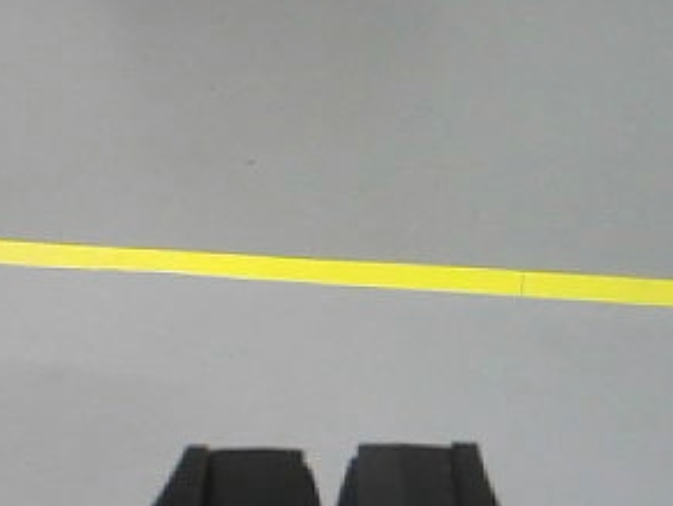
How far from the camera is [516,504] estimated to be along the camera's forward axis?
1.192 metres

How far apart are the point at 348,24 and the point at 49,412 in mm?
1067

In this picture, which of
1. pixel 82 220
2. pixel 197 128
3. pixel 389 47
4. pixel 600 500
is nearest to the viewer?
pixel 600 500

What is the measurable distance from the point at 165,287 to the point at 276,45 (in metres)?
0.718

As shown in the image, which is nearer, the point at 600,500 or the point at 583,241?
the point at 600,500

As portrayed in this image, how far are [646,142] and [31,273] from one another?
93.1cm

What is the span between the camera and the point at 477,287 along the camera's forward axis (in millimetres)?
1502

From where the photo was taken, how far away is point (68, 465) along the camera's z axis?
1.307 meters

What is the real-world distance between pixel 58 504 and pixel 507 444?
498mm

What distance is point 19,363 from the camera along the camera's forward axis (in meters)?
1.460

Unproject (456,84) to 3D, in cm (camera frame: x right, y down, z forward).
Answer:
(20.5, -28.8, 194.1)

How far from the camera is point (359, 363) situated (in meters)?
1.403

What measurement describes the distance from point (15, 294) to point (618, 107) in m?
0.972

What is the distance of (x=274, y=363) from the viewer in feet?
4.650

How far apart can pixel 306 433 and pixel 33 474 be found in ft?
1.023

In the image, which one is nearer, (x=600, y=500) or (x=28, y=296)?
(x=600, y=500)

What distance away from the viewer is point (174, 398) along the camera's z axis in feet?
4.534

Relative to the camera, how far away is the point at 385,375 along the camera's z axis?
138.0 cm

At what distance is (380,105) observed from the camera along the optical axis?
6.252 feet

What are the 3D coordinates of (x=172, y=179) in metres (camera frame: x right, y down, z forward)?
(-0.256, -0.116, 1.783)

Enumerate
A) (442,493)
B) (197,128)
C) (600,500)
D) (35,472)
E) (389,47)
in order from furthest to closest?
(389,47) → (197,128) → (35,472) → (600,500) → (442,493)

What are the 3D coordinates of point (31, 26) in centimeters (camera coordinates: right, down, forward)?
(-61.0, -45.5, 228.6)

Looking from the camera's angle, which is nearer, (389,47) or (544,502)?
(544,502)
